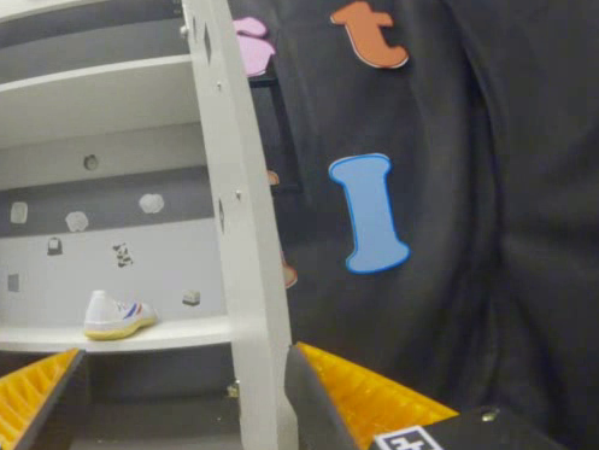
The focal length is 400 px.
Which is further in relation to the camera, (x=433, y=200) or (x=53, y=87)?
(x=433, y=200)

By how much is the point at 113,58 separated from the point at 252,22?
478 millimetres

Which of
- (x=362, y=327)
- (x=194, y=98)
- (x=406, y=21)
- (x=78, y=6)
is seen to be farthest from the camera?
(x=406, y=21)

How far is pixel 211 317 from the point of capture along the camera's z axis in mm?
698

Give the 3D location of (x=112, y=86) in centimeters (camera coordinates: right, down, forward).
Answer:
(-30.3, -26.6, 54.9)

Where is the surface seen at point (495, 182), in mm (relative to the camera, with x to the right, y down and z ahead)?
(583, -118, 1017)

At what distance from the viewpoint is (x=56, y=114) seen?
0.590 m

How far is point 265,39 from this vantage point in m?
0.976

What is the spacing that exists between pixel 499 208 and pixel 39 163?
1.198 m

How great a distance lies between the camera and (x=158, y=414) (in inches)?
23.62

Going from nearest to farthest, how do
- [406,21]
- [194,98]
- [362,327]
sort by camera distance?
[194,98] < [362,327] < [406,21]

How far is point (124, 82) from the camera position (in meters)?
0.551

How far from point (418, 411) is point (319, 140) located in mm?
895

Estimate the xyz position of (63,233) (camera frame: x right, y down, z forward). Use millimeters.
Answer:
(-482, 28, 687)

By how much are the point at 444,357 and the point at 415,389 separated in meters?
0.118

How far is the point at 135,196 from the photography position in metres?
0.738

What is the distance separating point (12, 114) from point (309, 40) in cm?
81.8

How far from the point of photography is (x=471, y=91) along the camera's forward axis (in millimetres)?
1036

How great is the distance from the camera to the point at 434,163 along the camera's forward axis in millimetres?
984

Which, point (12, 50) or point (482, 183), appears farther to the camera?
point (482, 183)

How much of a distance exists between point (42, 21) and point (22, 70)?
0.204 metres

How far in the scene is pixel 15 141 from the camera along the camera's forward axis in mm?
649
